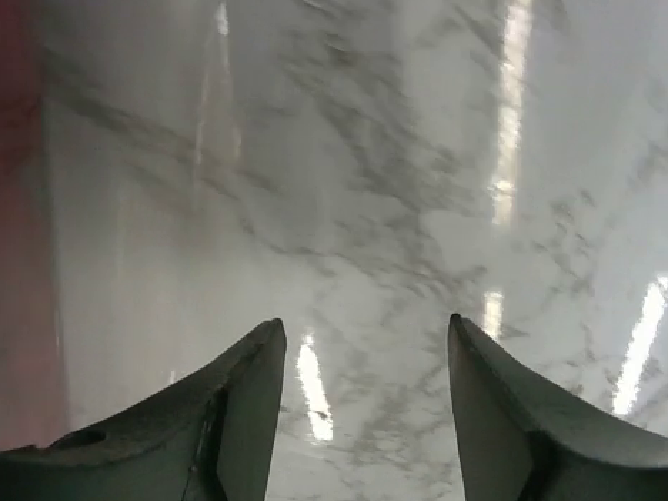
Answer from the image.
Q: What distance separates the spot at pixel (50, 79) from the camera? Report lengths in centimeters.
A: 13.6 cm, roughly.
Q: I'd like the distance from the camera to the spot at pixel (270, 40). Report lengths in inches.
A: 5.1 in from the camera.
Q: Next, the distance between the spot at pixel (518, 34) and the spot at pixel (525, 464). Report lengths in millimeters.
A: approx 98 mm
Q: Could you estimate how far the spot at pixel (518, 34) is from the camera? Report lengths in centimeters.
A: That's 12.7 cm.
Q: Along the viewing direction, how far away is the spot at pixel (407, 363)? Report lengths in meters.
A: Roughly 0.198 m from the viewpoint.
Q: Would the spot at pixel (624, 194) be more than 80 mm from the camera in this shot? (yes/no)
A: Yes
